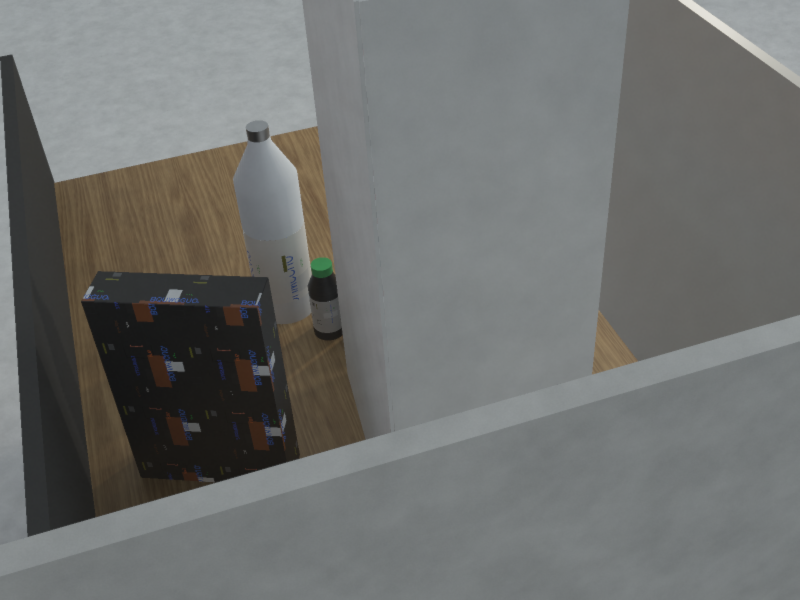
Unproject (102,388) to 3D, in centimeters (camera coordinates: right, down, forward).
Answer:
(-41.7, 12.4, 139.6)

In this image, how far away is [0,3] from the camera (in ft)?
14.038

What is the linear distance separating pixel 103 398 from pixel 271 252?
1.011ft

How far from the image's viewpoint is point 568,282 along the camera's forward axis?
901 millimetres

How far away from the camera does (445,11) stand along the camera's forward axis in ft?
2.324

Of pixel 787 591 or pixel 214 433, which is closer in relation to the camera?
pixel 787 591

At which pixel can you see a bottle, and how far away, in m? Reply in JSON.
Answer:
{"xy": [274, 223], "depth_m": 1.363}

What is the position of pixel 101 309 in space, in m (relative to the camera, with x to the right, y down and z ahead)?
(-0.324, 0.010, 1.081)

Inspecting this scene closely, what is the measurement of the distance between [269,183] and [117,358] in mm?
332

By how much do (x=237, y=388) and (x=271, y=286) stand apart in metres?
0.321

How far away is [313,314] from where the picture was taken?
1.427m

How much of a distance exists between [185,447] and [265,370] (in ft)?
0.604

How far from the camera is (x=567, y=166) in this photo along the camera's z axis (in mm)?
819

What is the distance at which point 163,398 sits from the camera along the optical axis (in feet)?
3.817

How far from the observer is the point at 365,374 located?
44.38 inches

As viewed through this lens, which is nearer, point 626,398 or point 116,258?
point 626,398

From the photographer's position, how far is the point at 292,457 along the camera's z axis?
1.241 meters
